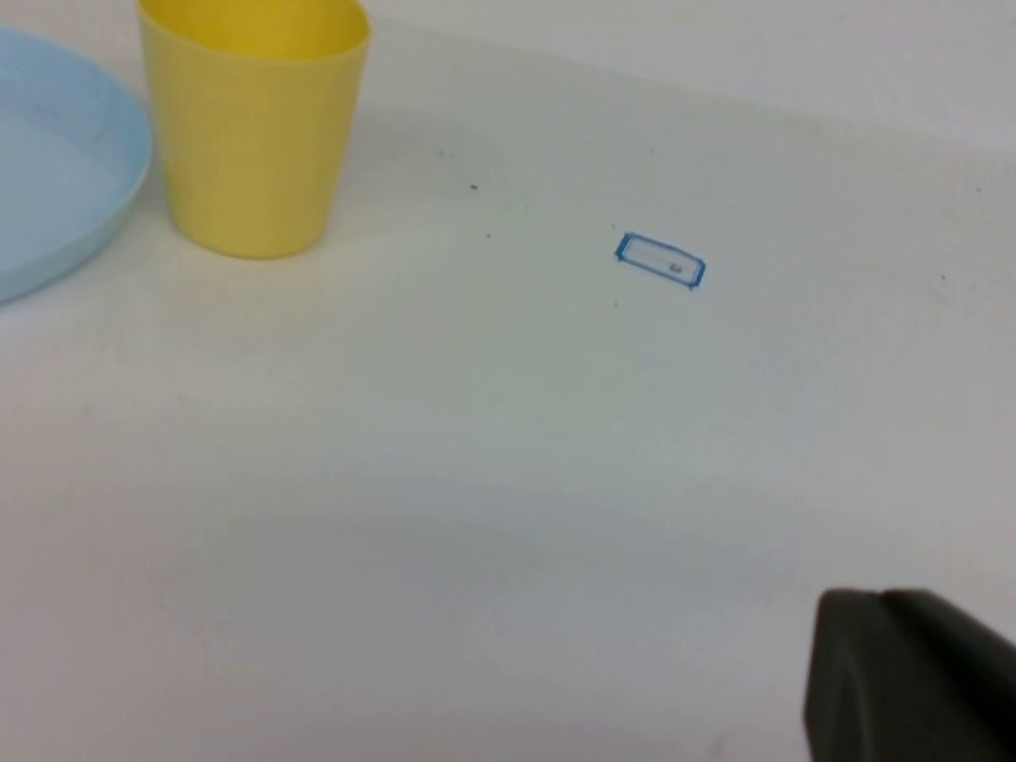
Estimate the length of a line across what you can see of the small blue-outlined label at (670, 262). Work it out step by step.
Real size ~ 3.6 cm
Endpoints: (620, 242), (702, 276)
Size in the image = sqrt((702 - 620)**2 + (276 - 242)**2) = 89 px
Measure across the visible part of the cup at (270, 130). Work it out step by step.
Real size ~ 6.1 cm
Endpoints: (156, 130), (350, 130)
Size in the image = 350 - 156 = 194 px
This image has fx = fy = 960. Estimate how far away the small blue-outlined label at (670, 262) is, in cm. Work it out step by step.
Depth = focal length * real size / size in the image = 960 * 3.6 / 89 = 38.8 cm
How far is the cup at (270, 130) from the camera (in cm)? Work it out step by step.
Depth = focal length * real size / size in the image = 960 * 6.1 / 194 = 30.2 cm
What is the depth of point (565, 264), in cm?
37.3
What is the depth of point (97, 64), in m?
0.371
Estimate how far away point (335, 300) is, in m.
0.329
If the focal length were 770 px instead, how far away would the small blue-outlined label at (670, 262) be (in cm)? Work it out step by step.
Depth = focal length * real size / size in the image = 770 * 3.6 / 89 = 31.1 cm
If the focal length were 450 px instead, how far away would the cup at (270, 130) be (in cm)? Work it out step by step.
Depth = focal length * real size / size in the image = 450 * 6.1 / 194 = 14.1 cm
